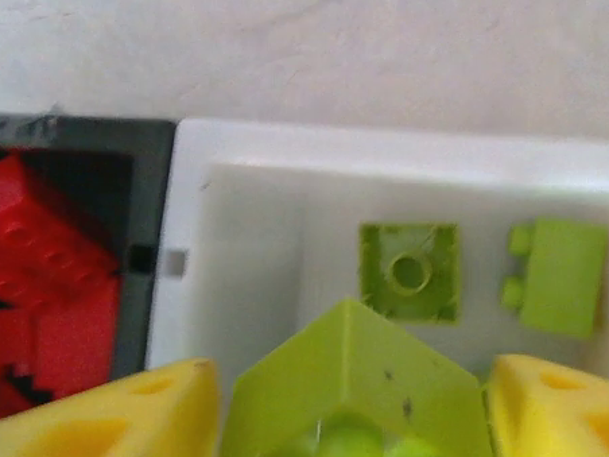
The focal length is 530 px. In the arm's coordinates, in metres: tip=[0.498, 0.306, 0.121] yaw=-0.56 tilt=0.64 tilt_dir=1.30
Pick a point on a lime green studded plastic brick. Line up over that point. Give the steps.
Lime green studded plastic brick: pixel (349, 378)
Spot straight below the gripper: (353, 384)
Gap right in the picture ≈ 0.003 m
Gap up in the picture ≈ 0.004 m
Picture right, in the arm's axes = (cos(yaw), sin(yaw)) = (cos(-0.56), sin(-0.56)) = (0.847, -0.531)
Picture up, in the arm's axes = (-sin(yaw), cos(yaw)) = (0.531, 0.847)
Move = gap right · picture right + gap up · picture up = 0.003 · (0.847, -0.531) + 0.004 · (0.531, 0.847) = (0.005, 0.002) m
Target = tip + move = (0.498, 0.306) + (0.005, 0.002) = (0.503, 0.308) m
Length of the move = √(0.005² + 0.002²) = 0.005 m
Lined up before the move (within 0.02 m)? 0.005 < 0.02, so yes
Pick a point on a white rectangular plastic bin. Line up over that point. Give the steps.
White rectangular plastic bin: pixel (446, 146)
Spot straight below the gripper: (353, 384)
Gap right in the picture ≈ 0.017 m
Gap up in the picture ≈ 0.046 m
Picture right, in the arm's axes = (cos(yaw), sin(yaw)) = (cos(-0.56), sin(-0.56)) = (0.847, -0.531)
Picture up, in the arm's axes = (-sin(yaw), cos(yaw)) = (0.531, 0.847)
Move = gap right · picture right + gap up · picture up = 0.017 · (0.847, -0.531) + 0.046 · (0.531, 0.847) = (0.039, 0.030) m
Target = tip + move = (0.498, 0.306) + (0.039, 0.030) = (0.537, 0.336) m
Length of the move = √(0.039² + 0.030²) = 0.049 m
Lined up before the move (within 0.02 m)? 0.049 ≥ 0.02, so no
